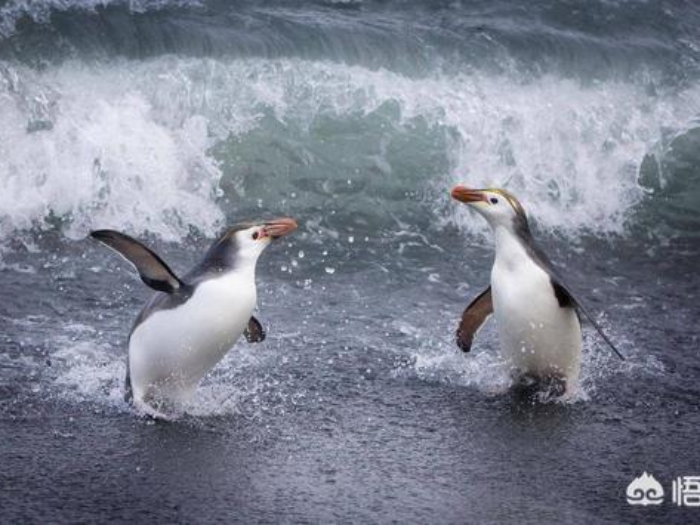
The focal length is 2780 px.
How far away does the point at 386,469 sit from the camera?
1249 cm

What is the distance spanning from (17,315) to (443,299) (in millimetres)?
2933

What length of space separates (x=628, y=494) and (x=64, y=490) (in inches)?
97.5

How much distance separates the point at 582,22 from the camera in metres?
25.3

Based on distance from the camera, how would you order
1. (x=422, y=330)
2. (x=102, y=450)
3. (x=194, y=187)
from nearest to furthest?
(x=102, y=450) < (x=422, y=330) < (x=194, y=187)

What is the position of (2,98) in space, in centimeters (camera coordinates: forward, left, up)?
(2089, 261, 123)

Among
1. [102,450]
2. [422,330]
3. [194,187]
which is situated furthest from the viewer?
[194,187]

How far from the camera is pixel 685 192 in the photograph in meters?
22.2

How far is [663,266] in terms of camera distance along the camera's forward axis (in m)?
19.5

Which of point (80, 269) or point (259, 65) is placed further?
point (259, 65)

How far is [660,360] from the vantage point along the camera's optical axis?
15.7m

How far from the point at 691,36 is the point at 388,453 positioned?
1316cm

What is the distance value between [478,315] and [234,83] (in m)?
7.59

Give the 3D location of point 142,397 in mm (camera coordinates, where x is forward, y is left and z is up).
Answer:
(13608, 1014, -659)

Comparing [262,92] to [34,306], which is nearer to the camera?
[34,306]

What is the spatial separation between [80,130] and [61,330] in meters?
5.26

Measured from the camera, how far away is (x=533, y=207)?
21.3m

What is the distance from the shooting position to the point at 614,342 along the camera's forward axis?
53.1 ft

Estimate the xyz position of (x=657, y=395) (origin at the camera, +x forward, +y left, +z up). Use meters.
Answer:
(14.57, -1.61, -0.70)

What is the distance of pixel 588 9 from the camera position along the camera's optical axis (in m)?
25.7

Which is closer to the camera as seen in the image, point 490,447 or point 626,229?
point 490,447

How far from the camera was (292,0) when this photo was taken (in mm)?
24733

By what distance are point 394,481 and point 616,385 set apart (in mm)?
2858
